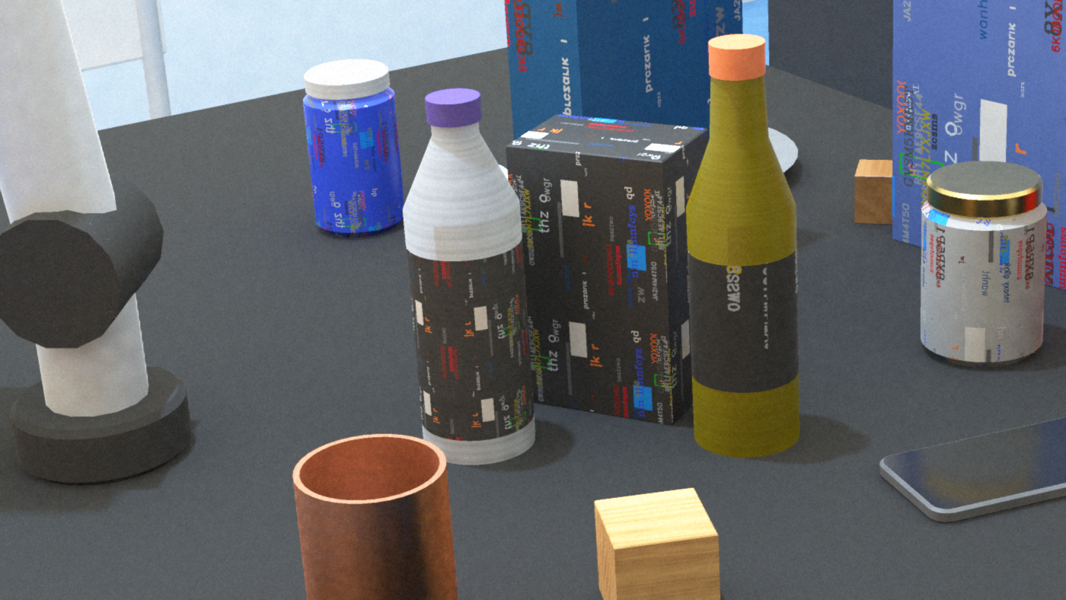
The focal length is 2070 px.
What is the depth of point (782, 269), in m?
1.12
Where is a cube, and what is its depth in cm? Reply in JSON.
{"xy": [656, 547], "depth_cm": 97.0}
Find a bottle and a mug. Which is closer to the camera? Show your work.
Bottle: at (742, 269), depth ≈ 111.4 cm
Mug: at (377, 531), depth ≈ 91.6 cm
Comparison: 91.6 < 111.4
Closer: mug
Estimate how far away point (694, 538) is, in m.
0.97
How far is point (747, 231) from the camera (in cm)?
110.5
